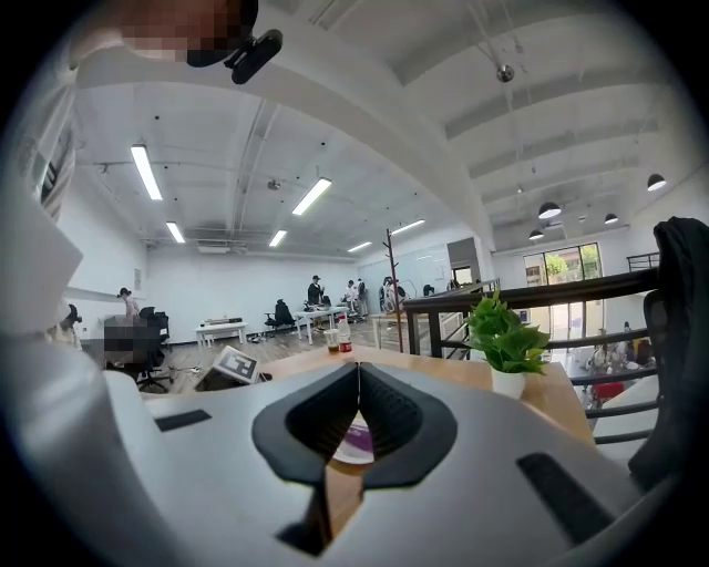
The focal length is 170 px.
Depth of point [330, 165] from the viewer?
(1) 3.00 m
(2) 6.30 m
(1) 3.00 m
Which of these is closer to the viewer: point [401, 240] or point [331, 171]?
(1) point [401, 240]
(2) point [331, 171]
(2) point [331, 171]
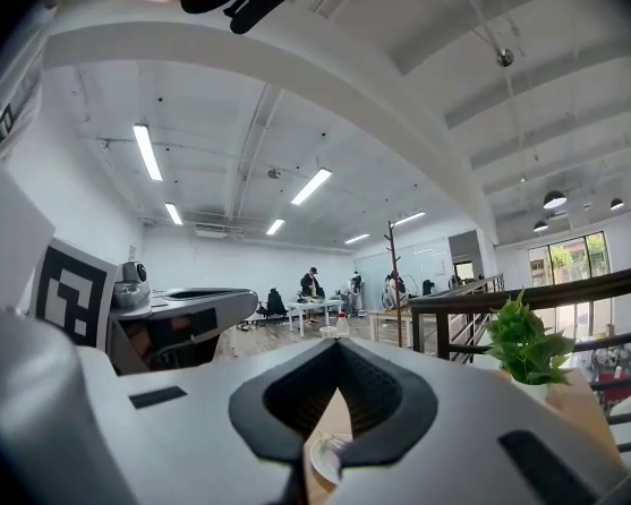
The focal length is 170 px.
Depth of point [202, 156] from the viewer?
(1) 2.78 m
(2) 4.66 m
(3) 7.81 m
(1) 2.78 m
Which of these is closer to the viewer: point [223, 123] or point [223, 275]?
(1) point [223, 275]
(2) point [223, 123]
(2) point [223, 123]
